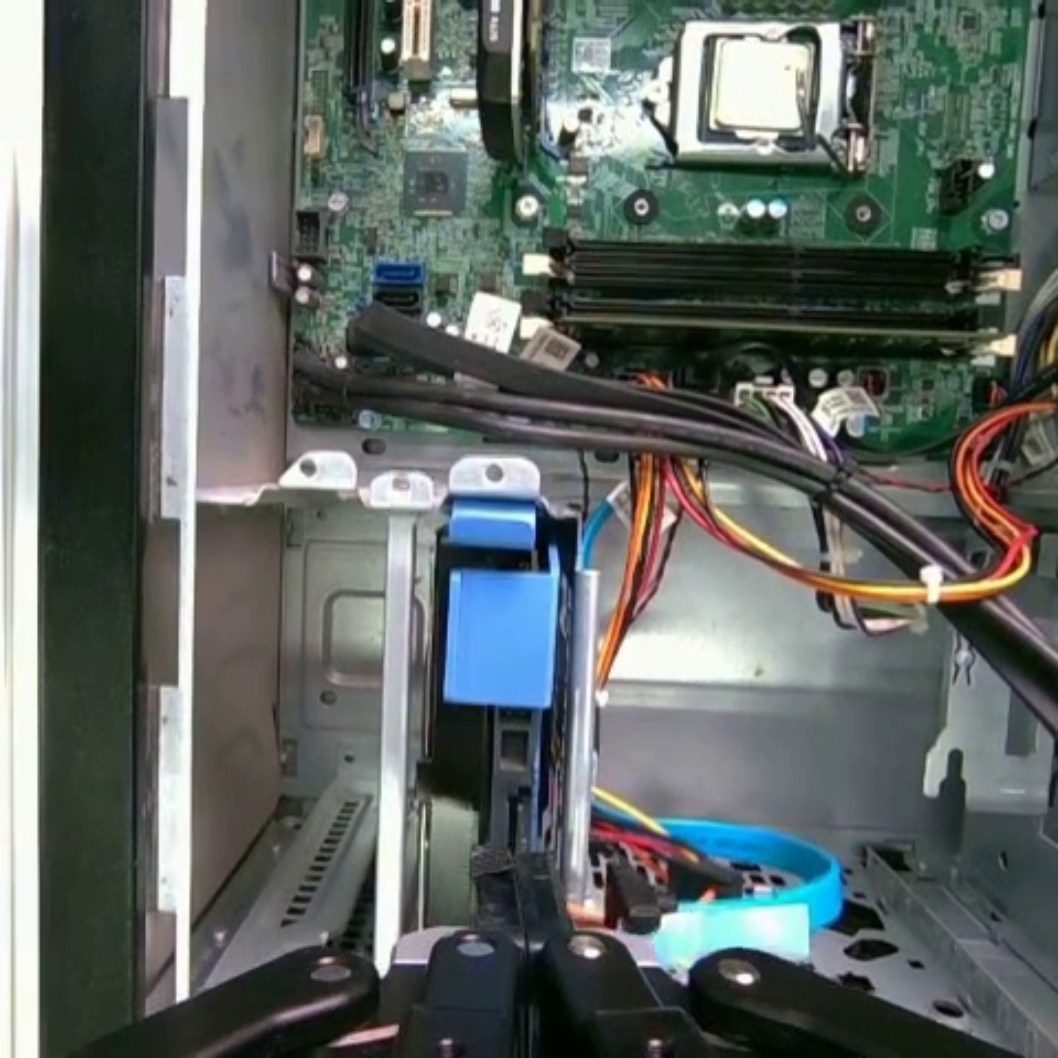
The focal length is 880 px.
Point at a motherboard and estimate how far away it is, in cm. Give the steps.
Position in the image: (732, 192)
Opposite edges: (296, 196), (1012, 225)
Size in pixels = √((1012 - 296)² + (225 - 196)²) = 717 px
Real size ≈ 24.2 cm
Distance from the camera = focal length × real size / size in pixels = 880 × 24.2 / 717 = 29.7 cm
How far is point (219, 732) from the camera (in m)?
0.249
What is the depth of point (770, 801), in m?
0.325
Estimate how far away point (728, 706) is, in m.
0.323
